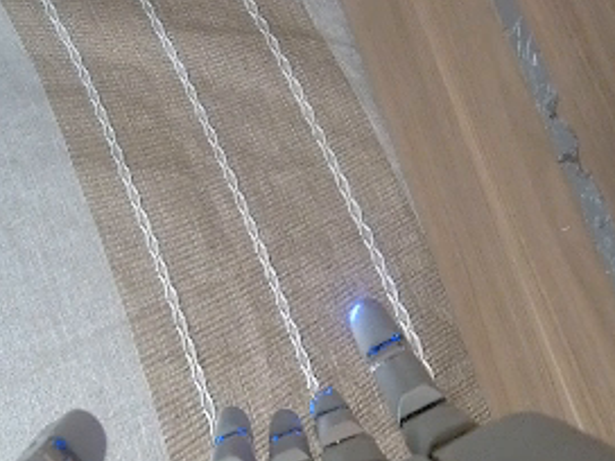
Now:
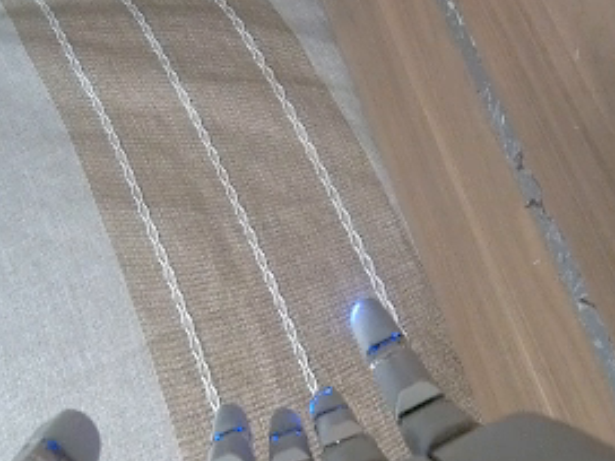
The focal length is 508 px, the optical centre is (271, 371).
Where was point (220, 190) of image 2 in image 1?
[208, 152]
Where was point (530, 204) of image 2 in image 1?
[563, 159]
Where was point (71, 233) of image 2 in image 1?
[45, 196]
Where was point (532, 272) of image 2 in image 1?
[559, 240]
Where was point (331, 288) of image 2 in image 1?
[326, 260]
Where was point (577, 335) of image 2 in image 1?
[612, 312]
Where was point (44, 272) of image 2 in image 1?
[16, 238]
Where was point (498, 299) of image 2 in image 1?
[514, 272]
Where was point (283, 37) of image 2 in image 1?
out of view
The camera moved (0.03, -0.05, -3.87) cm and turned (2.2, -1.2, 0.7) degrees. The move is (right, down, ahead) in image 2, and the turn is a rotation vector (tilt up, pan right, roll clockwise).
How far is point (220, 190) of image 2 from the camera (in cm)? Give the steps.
Same point in image 1: (208, 152)
Lens distortion: small, but non-square pixels can throw off triangulation
Depth by eye ≈ 61.8 cm
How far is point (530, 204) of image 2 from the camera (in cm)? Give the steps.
Same point in image 1: (563, 159)
Lens distortion: small, but non-square pixels can throw off triangulation
Depth by eye ≈ 29.1 cm
